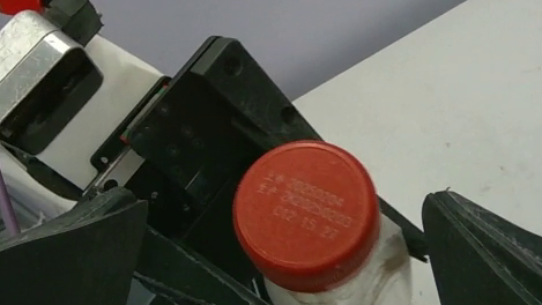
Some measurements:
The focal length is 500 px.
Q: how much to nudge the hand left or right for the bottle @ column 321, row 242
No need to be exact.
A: Right 1 cm
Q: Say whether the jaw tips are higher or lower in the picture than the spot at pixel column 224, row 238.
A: Higher
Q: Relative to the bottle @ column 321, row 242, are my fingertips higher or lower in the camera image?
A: Higher
